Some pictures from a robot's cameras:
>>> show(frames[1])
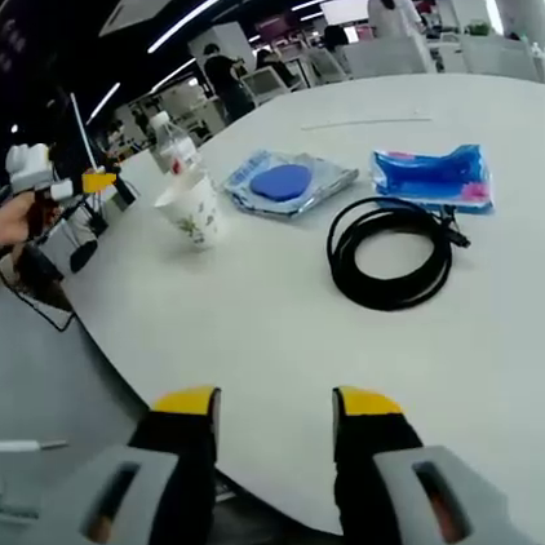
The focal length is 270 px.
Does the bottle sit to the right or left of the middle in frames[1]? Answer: left
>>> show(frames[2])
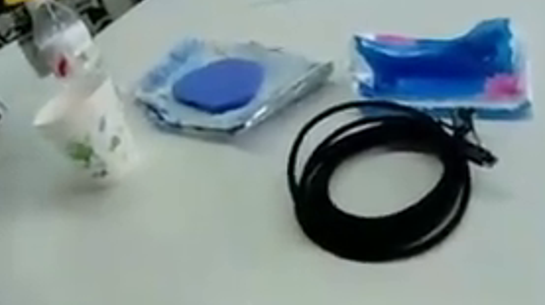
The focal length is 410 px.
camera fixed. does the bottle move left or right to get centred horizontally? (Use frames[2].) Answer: right
